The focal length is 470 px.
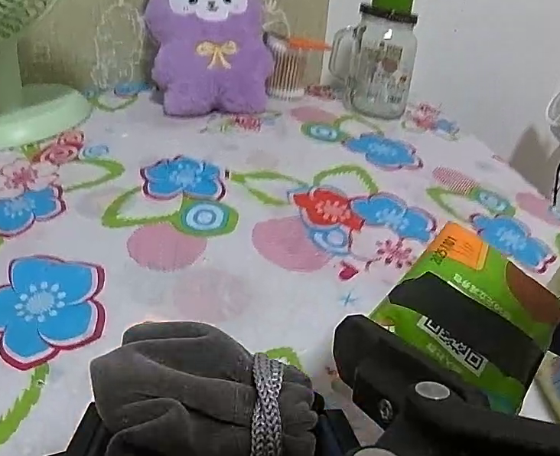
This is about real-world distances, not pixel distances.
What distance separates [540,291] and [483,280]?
0.024 metres

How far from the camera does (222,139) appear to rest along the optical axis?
0.465 m

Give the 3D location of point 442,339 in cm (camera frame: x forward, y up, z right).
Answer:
(12.4, -3.0, 4.6)

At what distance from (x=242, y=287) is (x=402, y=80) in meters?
0.392

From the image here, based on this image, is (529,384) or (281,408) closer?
(281,408)

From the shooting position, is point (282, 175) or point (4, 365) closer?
point (4, 365)

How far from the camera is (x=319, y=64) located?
25.28 inches

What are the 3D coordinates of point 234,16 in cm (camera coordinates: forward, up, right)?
(50.2, 24.4, -4.5)

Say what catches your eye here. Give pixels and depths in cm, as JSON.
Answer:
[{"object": "grey drawstring pouch", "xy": [208, 418], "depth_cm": 9.7}]

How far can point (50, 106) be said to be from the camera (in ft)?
1.536

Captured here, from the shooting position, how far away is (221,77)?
0.498 metres

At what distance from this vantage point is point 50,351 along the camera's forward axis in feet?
0.719

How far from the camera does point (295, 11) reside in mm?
618

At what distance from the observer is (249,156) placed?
0.437m

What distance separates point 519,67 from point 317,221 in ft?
2.135

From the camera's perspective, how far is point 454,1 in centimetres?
66.1

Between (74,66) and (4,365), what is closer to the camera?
(4,365)

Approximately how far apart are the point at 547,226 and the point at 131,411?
43.9 centimetres
